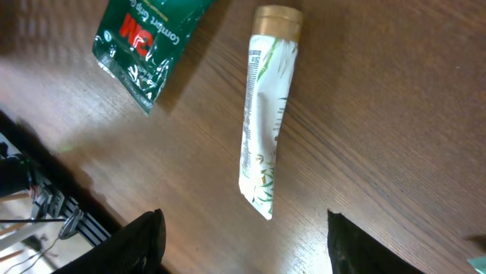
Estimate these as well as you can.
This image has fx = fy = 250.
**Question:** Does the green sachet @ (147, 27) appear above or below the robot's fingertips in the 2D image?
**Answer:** above

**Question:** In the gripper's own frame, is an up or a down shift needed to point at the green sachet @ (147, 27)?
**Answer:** up

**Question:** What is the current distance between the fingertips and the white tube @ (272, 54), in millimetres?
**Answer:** 178

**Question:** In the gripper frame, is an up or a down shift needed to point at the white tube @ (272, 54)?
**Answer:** up

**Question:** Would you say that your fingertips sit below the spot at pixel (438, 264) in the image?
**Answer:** no

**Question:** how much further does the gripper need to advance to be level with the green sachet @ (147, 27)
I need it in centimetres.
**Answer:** 25.2

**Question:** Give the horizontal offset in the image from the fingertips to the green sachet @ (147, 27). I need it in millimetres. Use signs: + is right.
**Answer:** -114

